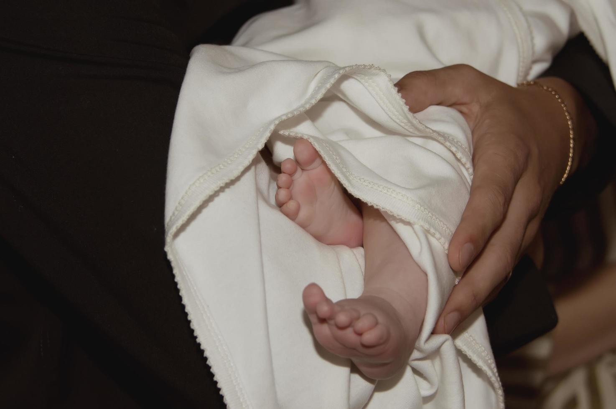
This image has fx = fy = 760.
Q: How long would the gold beaded bracelet be if I held it up to a ruler, in cm? No need to be exact.
A: roughly 6 centimeters
